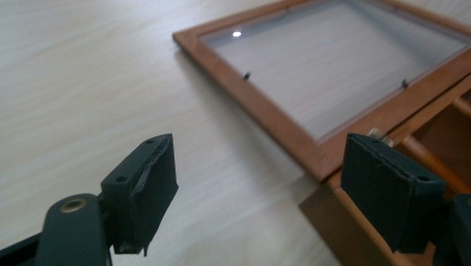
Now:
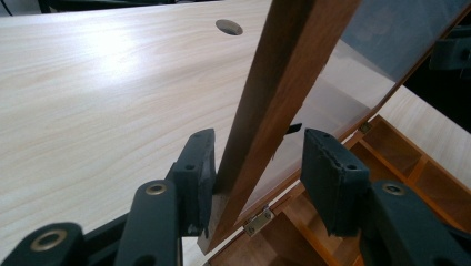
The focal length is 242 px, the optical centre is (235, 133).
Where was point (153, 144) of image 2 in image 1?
hidden
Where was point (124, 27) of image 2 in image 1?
out of view
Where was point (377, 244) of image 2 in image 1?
on the gripper
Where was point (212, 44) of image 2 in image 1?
out of view
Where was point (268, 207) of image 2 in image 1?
[387, 137]
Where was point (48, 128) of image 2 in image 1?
[153, 67]
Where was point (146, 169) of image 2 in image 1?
hidden
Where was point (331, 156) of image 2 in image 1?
on the gripper
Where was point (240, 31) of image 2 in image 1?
out of view
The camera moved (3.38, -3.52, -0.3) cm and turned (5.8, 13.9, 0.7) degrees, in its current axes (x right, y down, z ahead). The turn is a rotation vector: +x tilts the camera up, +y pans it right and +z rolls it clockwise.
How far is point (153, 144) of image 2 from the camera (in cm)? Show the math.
Match in image 1: hidden, so can't triangulate
Estimated depth ≈ 23.5 cm
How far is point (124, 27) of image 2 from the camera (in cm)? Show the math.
Match in image 1: out of view, so can't triangulate
Estimated depth ≈ 33.2 cm
